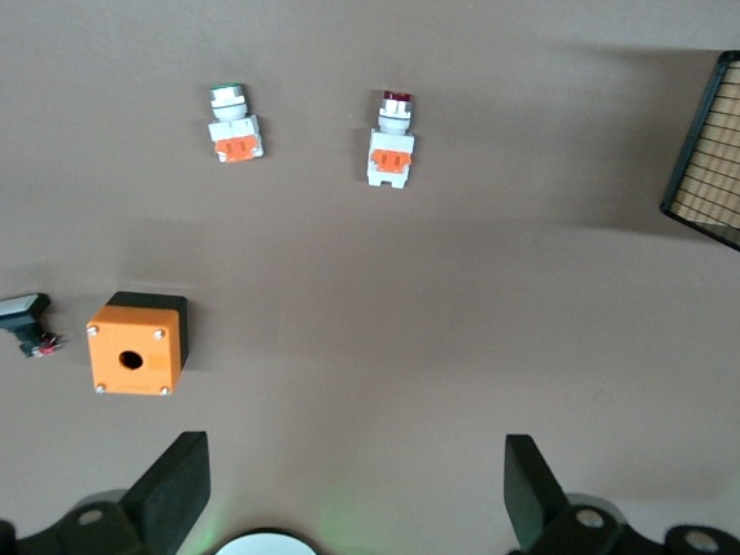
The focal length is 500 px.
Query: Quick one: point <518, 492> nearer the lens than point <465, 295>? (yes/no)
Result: yes
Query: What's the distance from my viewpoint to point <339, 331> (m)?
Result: 0.550
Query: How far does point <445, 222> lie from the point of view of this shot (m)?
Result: 0.505
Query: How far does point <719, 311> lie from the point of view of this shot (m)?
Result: 0.569
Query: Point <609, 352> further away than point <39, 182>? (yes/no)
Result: yes
